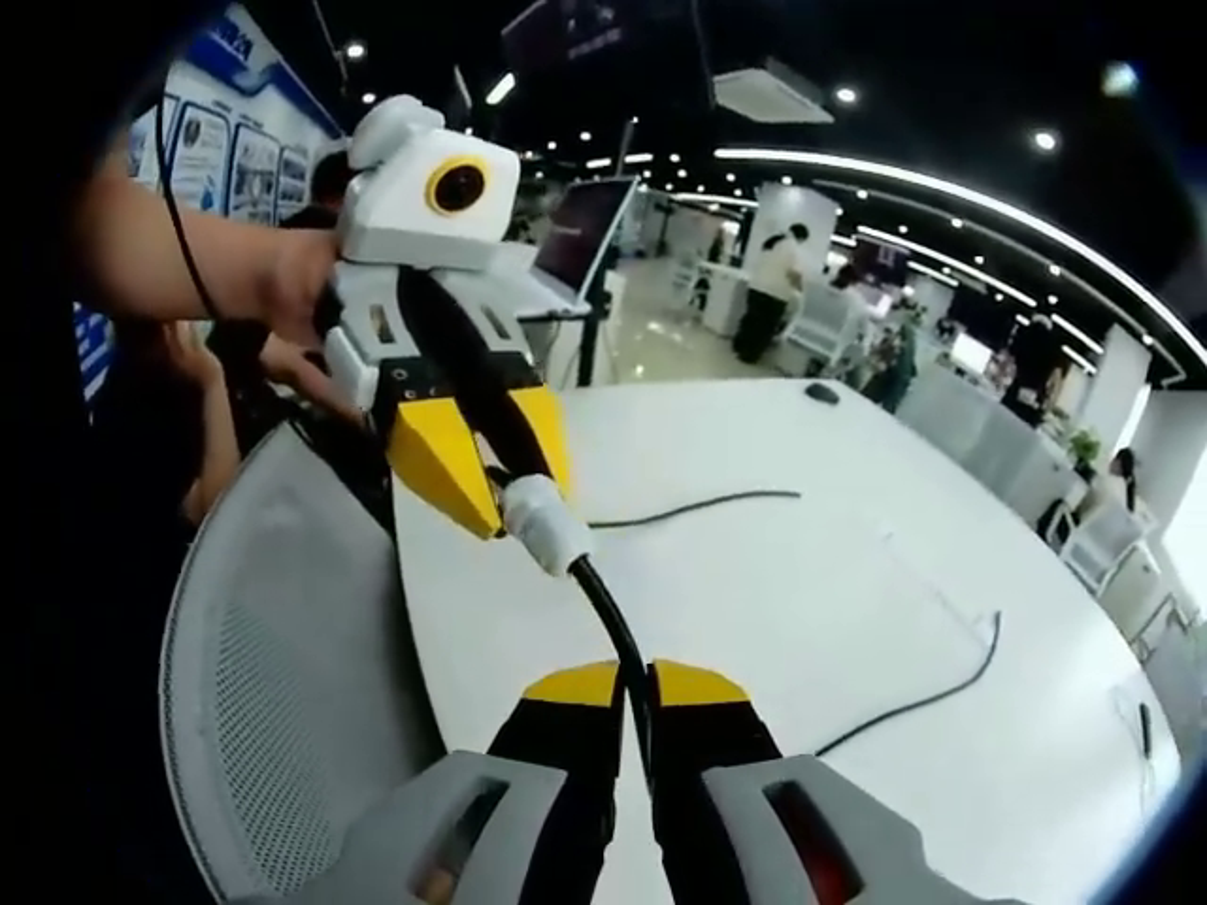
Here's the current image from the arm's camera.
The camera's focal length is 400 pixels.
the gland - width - 1.9 cm
